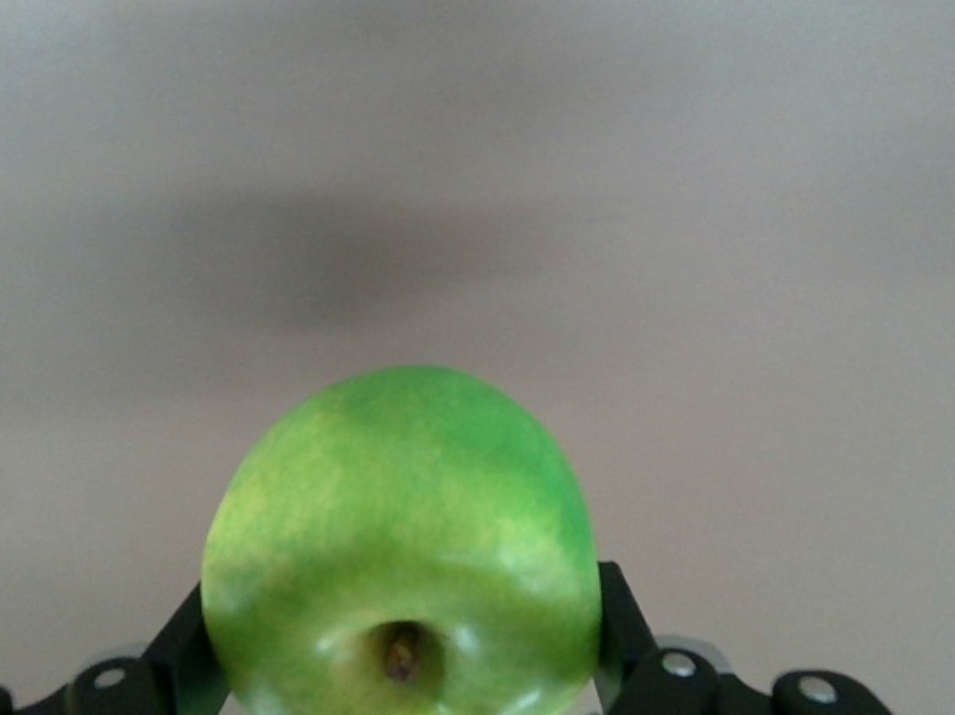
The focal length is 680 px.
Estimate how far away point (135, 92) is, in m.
0.361
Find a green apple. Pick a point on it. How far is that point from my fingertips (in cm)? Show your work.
Where the fingertips would meet: at (415, 584), depth ≈ 16.4 cm
Green apple: at (403, 575), depth ≈ 10.9 cm
Forward = object depth - fingertip depth = 10.9 - 16.4 = -5.5 cm
Right of the fingertips ≈ 0.2 cm
Down from the fingertips ≈ -2.2 cm
Straight-line distance = √(forward² + right² + down²) = √((-5.5)² + 0.2² + (-2.2)²) = 5.9 cm
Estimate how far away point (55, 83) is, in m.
0.361
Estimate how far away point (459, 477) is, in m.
0.113
